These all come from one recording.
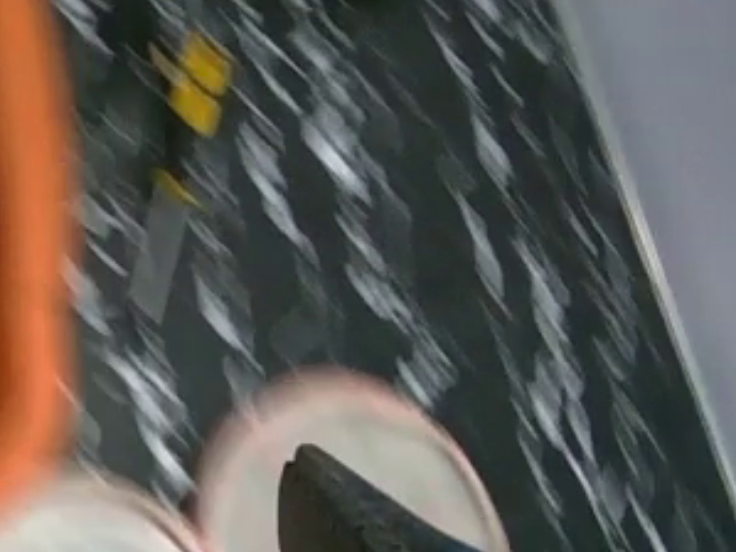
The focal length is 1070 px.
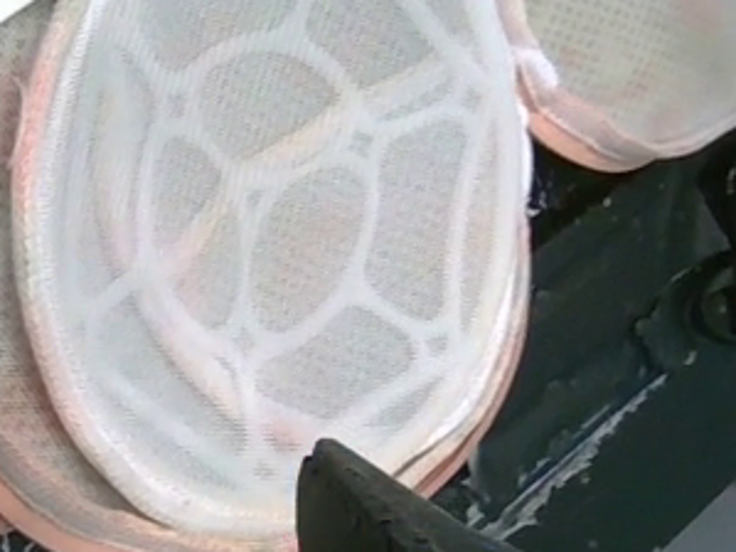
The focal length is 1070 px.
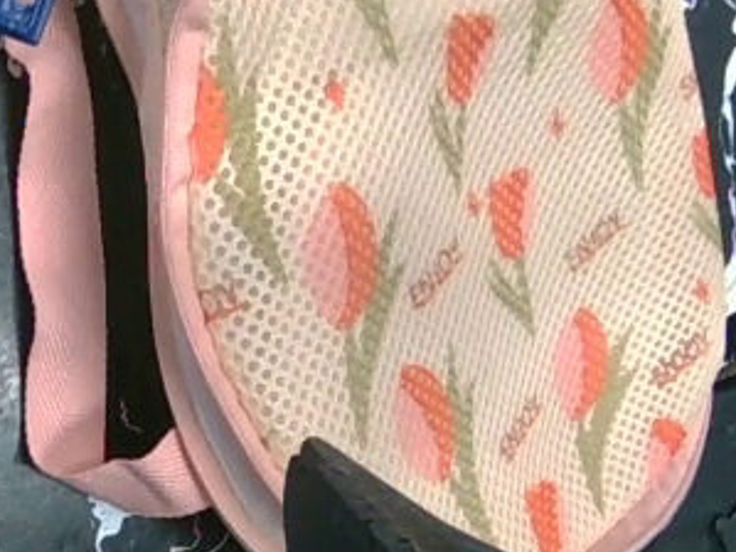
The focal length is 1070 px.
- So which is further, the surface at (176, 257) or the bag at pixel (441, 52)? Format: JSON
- {"estimate": "bag at pixel (441, 52)"}
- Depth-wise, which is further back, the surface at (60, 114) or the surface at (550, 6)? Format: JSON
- {"estimate": "surface at (550, 6)"}
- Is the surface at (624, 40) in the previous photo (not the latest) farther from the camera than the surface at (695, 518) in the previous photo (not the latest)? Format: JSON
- {"estimate": false}
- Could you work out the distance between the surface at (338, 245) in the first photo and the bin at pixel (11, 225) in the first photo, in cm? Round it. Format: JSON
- {"estimate_cm": 26}
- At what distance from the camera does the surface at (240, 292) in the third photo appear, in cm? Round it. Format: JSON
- {"estimate_cm": 22}
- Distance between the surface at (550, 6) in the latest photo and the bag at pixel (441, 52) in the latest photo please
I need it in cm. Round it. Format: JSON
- {"estimate_cm": 4}
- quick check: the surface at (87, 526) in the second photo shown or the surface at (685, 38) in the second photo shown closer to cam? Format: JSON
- {"estimate": "surface at (87, 526) in the second photo shown"}
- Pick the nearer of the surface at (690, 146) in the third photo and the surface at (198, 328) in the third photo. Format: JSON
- {"estimate": "surface at (198, 328) in the third photo"}
